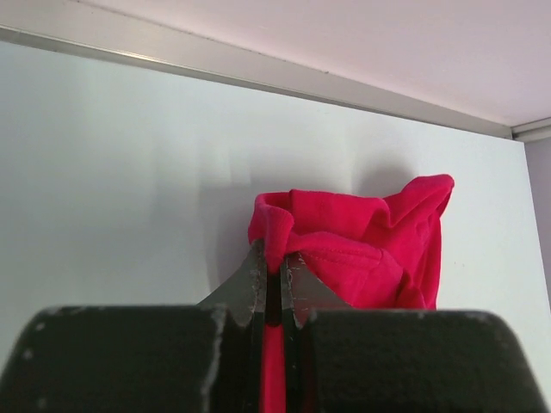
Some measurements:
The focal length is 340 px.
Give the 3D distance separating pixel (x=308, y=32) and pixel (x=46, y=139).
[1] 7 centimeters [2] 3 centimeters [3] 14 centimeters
[3] 14 centimeters
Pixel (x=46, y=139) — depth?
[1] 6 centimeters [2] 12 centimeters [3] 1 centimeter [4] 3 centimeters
[2] 12 centimeters
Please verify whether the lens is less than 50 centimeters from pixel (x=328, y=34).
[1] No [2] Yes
[2] Yes
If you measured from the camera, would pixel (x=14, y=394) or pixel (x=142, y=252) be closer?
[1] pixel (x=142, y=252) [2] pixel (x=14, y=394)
[2] pixel (x=14, y=394)
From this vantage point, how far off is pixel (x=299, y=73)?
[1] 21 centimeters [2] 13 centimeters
[1] 21 centimeters
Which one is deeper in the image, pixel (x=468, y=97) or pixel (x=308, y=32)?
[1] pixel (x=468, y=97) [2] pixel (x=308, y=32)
[1] pixel (x=468, y=97)
